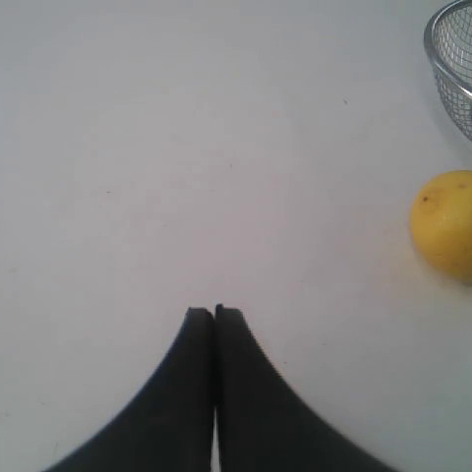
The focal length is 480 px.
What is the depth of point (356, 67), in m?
0.43
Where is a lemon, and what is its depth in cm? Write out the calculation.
Location: (467, 224)
Edges: (465, 170), (465, 283)
Apparent size = 283 - 170 = 113 px
Physical size ≈ 5.8 cm
Depth = focal length · physical size / apparent size = 480 · 5.8 / 113 = 24.6 cm
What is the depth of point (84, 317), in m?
0.25
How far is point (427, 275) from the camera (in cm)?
27.2
